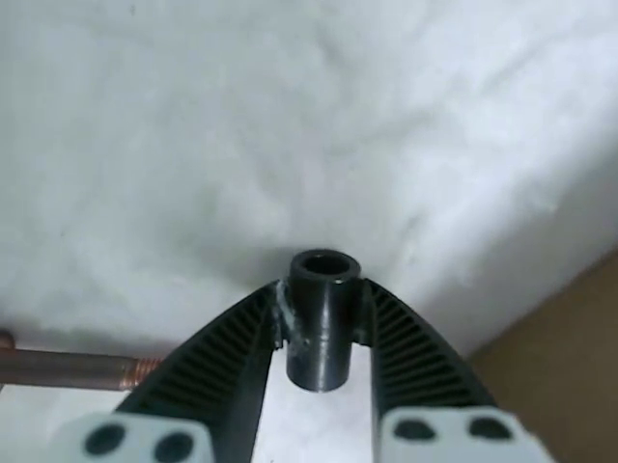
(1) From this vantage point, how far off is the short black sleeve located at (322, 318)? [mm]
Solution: 124
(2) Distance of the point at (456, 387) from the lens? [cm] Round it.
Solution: 9
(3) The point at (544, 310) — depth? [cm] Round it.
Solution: 15
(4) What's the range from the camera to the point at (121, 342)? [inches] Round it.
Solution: 6
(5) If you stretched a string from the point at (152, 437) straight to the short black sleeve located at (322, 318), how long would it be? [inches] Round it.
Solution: 2
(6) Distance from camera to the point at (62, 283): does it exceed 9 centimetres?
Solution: Yes.
